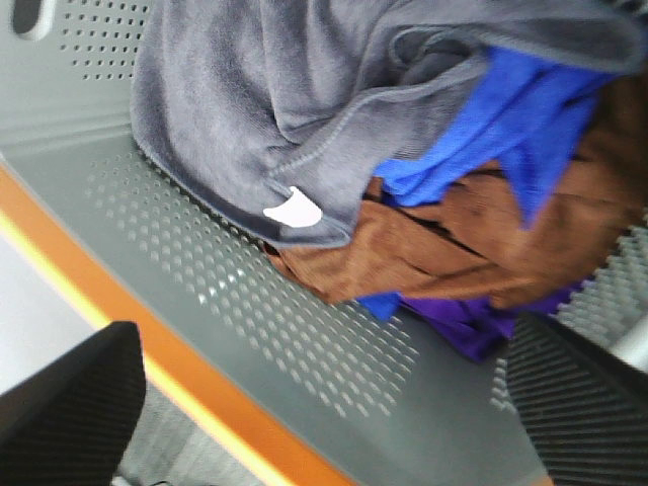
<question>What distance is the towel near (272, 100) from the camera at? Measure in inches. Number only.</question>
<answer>12.6</answer>
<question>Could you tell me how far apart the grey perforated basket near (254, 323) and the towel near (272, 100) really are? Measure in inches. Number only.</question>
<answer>5.5</answer>
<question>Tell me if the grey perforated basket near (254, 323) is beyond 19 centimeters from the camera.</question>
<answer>yes</answer>
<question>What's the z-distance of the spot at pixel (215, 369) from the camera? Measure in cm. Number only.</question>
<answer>26.4</answer>
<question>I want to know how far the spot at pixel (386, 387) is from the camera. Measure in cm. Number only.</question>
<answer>30.7</answer>
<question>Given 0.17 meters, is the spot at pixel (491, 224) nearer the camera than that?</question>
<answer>no</answer>
